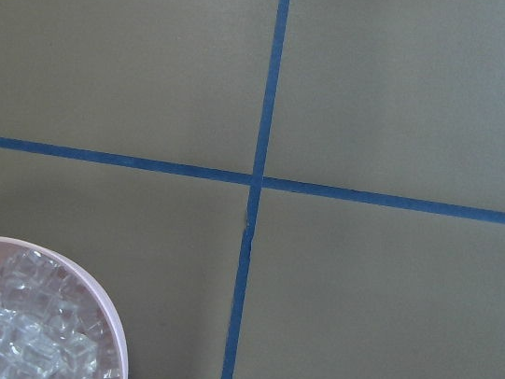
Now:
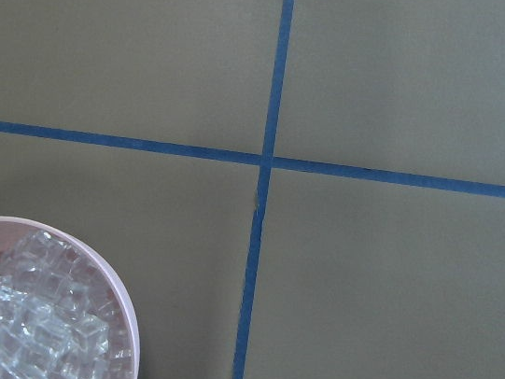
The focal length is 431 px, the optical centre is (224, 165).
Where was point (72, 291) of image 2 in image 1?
[61, 310]
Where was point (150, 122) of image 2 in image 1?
[142, 140]
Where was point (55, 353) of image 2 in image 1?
[43, 372]
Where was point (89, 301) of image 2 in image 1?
[78, 320]
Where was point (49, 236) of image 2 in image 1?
[39, 255]
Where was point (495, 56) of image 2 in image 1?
[480, 83]
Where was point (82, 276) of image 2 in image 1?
[72, 295]
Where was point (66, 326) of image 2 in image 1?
[55, 345]
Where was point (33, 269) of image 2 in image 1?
[22, 287]
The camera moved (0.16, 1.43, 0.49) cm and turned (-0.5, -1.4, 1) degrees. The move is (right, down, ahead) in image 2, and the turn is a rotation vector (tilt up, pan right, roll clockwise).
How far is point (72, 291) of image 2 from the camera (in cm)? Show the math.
Match in image 1: (61, 310)
Lens distortion: small
Without the rotation = (61, 310) rotated by (0.5, 1.4, -1) degrees = (76, 307)
Disparity in y = 307 - 291 = 16 px
Pixels from centre = 307 - 165 = 142 px
Depth = (focal length × move down - pixels from centre × move ahead) / disparity = (431 × 1.43 - 142 × 0.49) / 16 = (616.33 - 69.58) / 16 = 546.75 / 16 = 34.2 cm
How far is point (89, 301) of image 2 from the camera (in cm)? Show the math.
Match in image 1: (78, 320)
Lens distortion: small
Without the rotation = (78, 320) rotated by (0.5, 1.4, -1) degrees = (93, 317)
Disparity in y = 317 - 301 = 16 px
Pixels from centre = 317 - 165 = 152 px
Depth = (focal length × move down - pixels from centre × move ahead) / disparity = (431 × 1.43 - 152 × 0.49) / 16 = (616.33 - 74.48) / 16 = 541.85 / 16 = 33.9 cm
